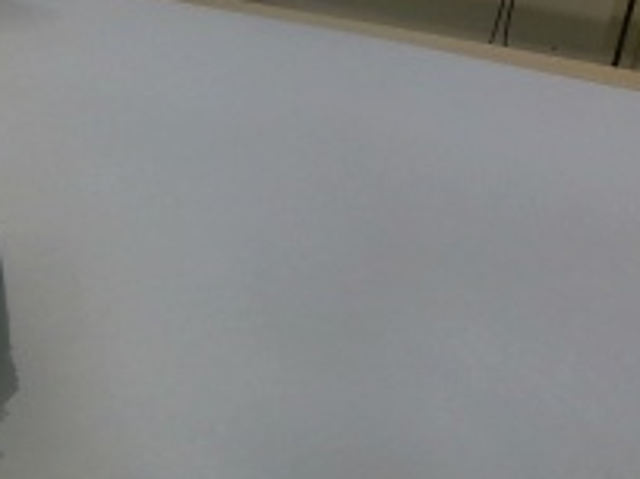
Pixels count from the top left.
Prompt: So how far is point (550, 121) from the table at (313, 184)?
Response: 14.9 centimetres

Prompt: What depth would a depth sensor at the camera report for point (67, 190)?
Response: 28.9 centimetres

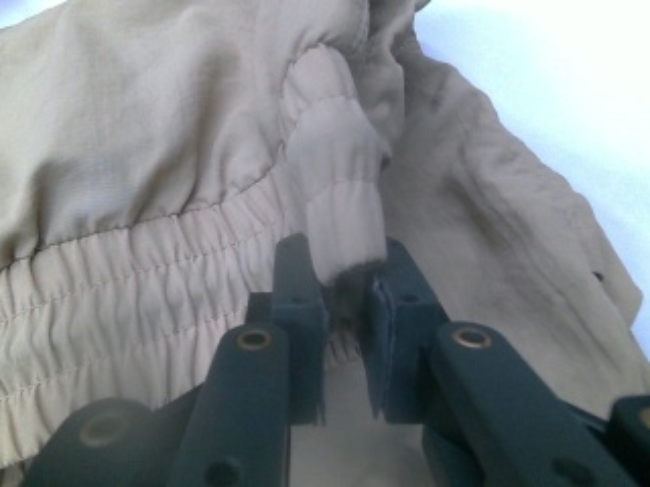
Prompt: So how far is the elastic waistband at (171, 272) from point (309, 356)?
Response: 9.6 centimetres

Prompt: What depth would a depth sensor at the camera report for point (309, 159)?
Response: 9.6 centimetres

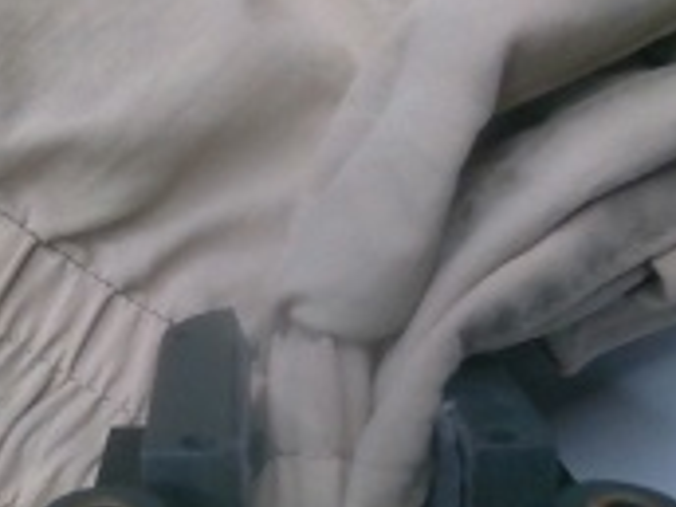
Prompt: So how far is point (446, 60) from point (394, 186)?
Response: 1.4 centimetres

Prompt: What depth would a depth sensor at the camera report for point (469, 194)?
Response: 9.5 centimetres

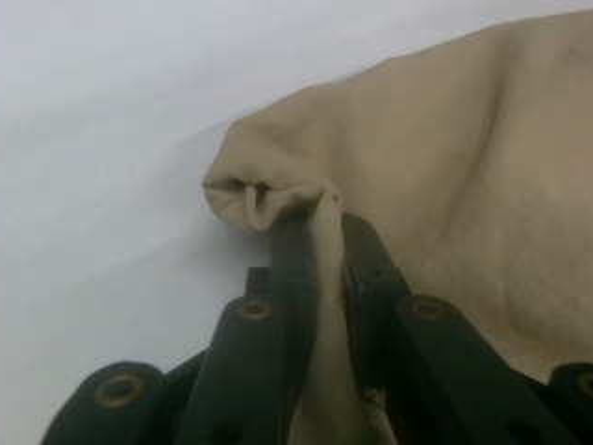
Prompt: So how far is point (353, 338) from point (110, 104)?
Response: 10.9 centimetres

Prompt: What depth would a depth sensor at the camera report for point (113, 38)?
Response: 14.2 centimetres

